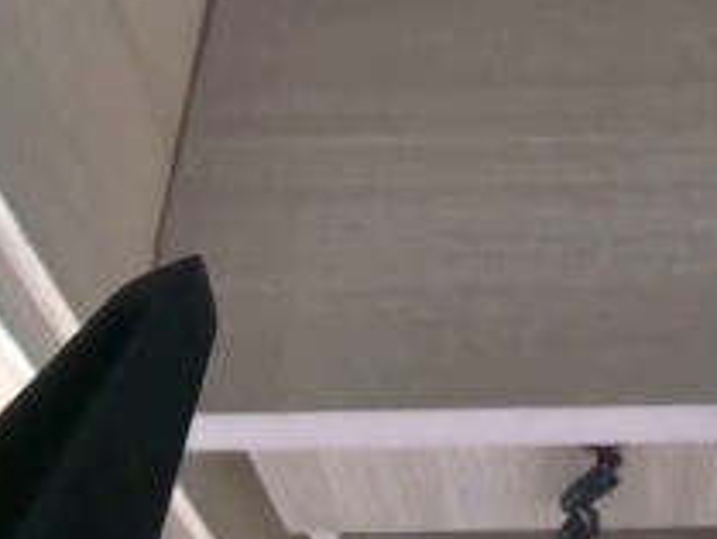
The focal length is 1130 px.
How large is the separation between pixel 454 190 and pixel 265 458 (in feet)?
0.440

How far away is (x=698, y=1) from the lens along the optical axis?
20.37 inches

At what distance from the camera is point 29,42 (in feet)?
1.186

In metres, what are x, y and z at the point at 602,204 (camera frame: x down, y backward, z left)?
(-0.025, -0.453, -0.098)

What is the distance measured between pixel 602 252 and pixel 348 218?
102 millimetres

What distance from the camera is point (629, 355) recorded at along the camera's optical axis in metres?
0.408

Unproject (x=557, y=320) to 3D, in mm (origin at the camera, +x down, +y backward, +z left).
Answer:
(20, -422, -75)

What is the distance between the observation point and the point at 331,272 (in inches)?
17.67

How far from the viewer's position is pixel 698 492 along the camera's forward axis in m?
0.484

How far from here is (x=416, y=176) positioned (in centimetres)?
47.2

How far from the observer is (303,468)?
484 mm

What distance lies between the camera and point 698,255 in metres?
0.432

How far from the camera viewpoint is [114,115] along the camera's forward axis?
1.411ft

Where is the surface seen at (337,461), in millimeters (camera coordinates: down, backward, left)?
(80, -474, 7)

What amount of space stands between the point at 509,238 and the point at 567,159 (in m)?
0.048

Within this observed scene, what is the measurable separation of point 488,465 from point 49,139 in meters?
0.209
